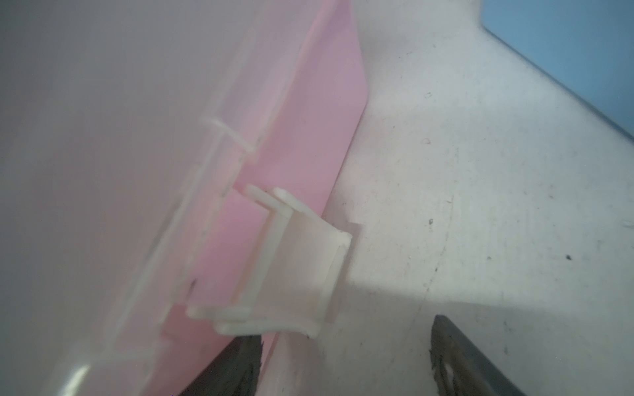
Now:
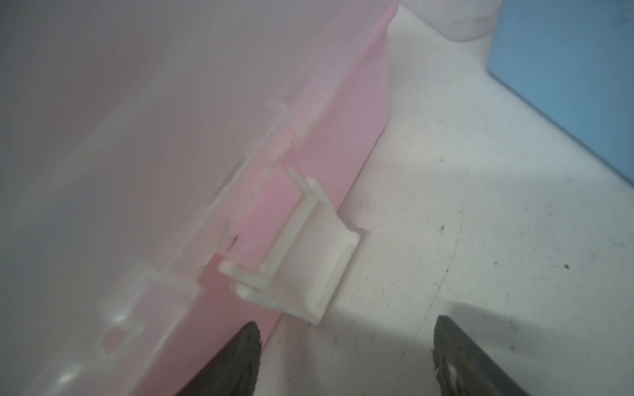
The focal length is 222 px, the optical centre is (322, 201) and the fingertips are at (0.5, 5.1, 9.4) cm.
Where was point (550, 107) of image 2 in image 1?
[551, 66]
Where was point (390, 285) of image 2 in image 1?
[377, 289]
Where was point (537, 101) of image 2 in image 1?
[536, 59]
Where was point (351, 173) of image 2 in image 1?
[331, 169]
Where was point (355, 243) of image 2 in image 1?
[348, 243]
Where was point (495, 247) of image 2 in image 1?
[488, 241]
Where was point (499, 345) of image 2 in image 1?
[492, 347]
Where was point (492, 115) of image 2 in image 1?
[485, 80]
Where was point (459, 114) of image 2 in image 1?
[448, 83]
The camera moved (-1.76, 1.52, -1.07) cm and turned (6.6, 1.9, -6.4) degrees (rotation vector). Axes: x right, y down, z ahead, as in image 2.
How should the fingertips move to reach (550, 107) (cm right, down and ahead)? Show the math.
Match in image 1: (551, 66)
Lens distortion: small
With the camera's turn undone = (551, 66) rotated by (-6.6, -1.9, 6.4) degrees = (536, 126)
Parallax in y = 126 - 107 = 19 px
Pixels from centre = 126 - 201 = -75 px
Depth = (focal length * move down - pixels from centre * move ahead) / parallax = (222 * 1.52 - (-75) * (-1.07)) / 19 = (337.44 - 80.25) / 19 = 257.19 / 19 = 13.5 cm
Right of the camera ~ 13.9 cm
Down from the camera ~ -5.4 cm
Offset = (right, down, depth) - fingertips = (13.9, -5.4, 13.5) - (0.5, 5.1, 9.4) = (13.4, -10.5, 4.1) cm
Is that point where the fingertips would close? no
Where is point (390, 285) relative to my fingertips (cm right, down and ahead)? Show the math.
Match in image 1: (377, 289)
Lens distortion: small
With the camera's turn undone = (377, 289) rotated by (-6.6, -1.9, 6.4) degrees = (360, 325)
Parallax in y = 325 - 285 = 40 px
Pixels from centre = 325 - 201 = 124 px
Depth = (focal length * move down - pixels from centre * move ahead) / parallax = (222 * 1.52 - 124 * (-1.07)) / 40 = (337.44 - (-132.68)) / 40 = 470.12 / 40 = 11.8 cm
Right of the camera ~ 3.6 cm
Down from the camera ~ 4.1 cm
Offset = (right, down, depth) - fingertips = (3.6, 4.1, 11.8) - (0.5, 5.1, 9.4) = (3.1, -1.0, 2.4) cm
Is that point where the fingertips would close? no
